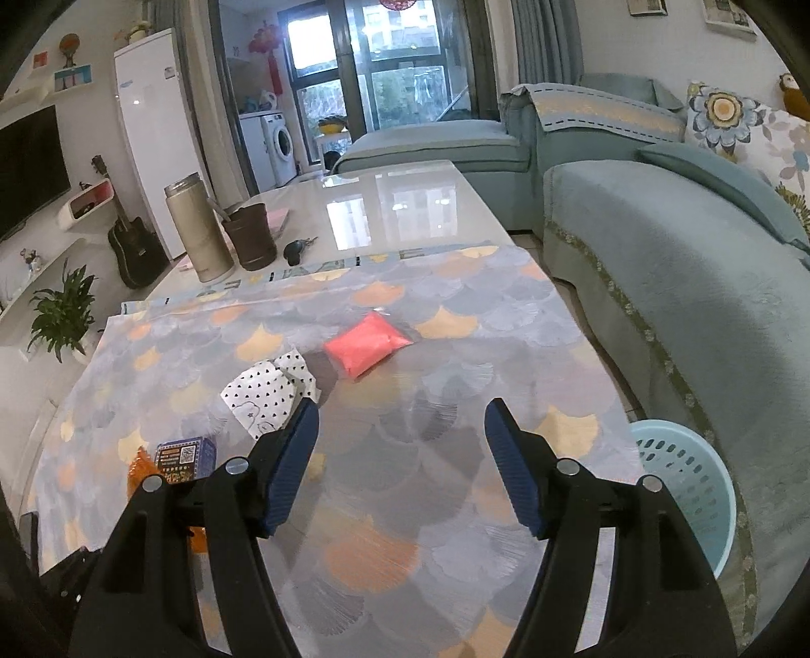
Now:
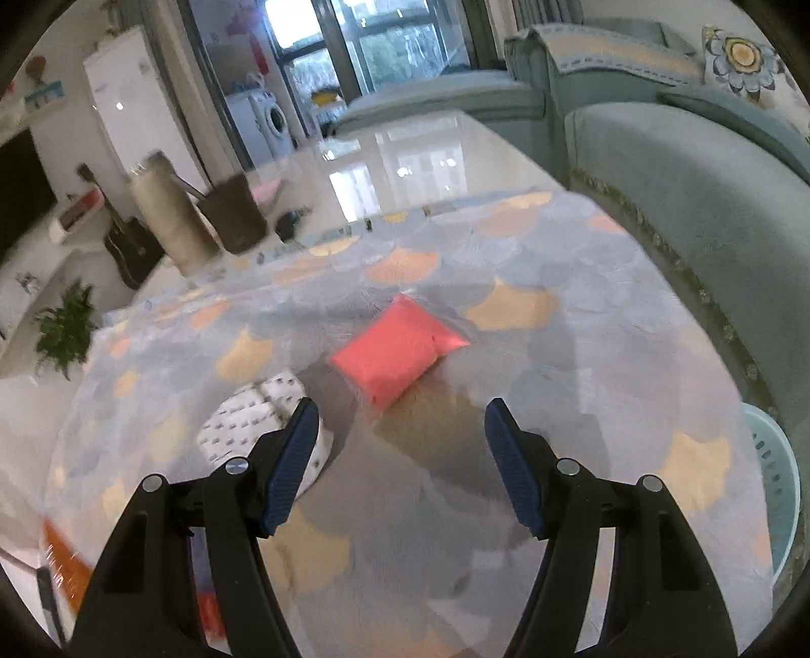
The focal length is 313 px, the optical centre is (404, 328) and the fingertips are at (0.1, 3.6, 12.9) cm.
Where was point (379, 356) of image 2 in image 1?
[353, 347]
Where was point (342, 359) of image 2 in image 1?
[330, 347]
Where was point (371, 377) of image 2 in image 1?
[348, 358]
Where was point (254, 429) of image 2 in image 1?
[269, 388]
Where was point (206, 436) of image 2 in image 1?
[226, 392]
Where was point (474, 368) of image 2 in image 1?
[414, 359]
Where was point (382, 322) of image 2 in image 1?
[358, 327]
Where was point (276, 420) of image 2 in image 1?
[286, 379]
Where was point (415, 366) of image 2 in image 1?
[376, 355]
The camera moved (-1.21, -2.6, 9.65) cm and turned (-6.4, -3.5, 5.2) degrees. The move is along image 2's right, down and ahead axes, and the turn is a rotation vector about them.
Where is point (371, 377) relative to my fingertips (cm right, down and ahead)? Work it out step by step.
Match in image 1: (348, 358)
Lens distortion: small
With the camera's turn undone = (348, 358) rotated by (6.4, 3.5, -5.2) degrees = (369, 327)
Shift in y = 327 - 377 = -50 px
Pixels from centre = 327 - 328 = -1 px
Depth = (focal length · move down - pixels from centre · move ahead) / shift = (313 · (-2.6) - (-1) · 9.65) / (-50) = (-813.8 - (-9.65)) / (-50) = -804.15 / (-50) = 16.1 cm
Right of the camera = (x - centre x) · depth / focal length = (371 - 404) · 16.1 / 313 = -1.7 cm
Down from the camera = (y - centre y) · depth / focal length = (377 - 328) · 16.1 / 313 = 2.5 cm
Offset = (right, down, depth) - fingertips = (-1.7, 2.5, 16.1) - (0.1, 3.6, 12.9) = (-1.8, -1.1, 3.2) cm
Between the fingers? no
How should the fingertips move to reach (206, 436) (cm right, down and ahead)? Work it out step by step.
Match in image 1: (226, 392)
Lens distortion: too large to triangulate
Depth by eye ≈ 16.4 cm
Right of the camera ≈ -12.9 cm
Down from the camera ≈ 6.9 cm
Offset = (right, down, depth) - fingertips = (-12.9, 6.9, 16.4) - (0.1, 3.6, 12.9) = (-13.0, 3.3, 3.5) cm
Between the fingers? no
